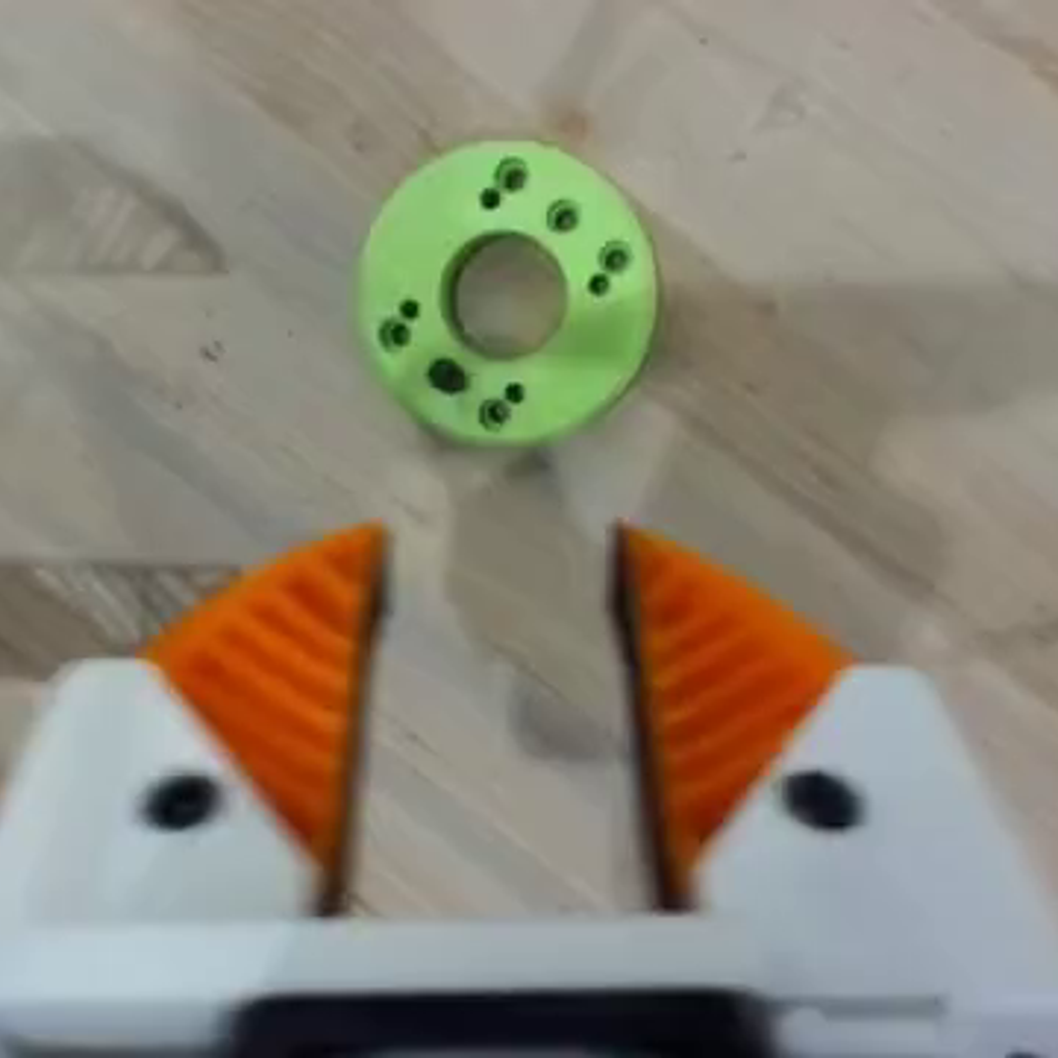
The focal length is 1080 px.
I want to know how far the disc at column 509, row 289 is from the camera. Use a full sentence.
From where the picture was taken, the disc at column 509, row 289 is about 33.2 centimeters away.

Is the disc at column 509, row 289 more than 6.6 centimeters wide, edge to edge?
yes

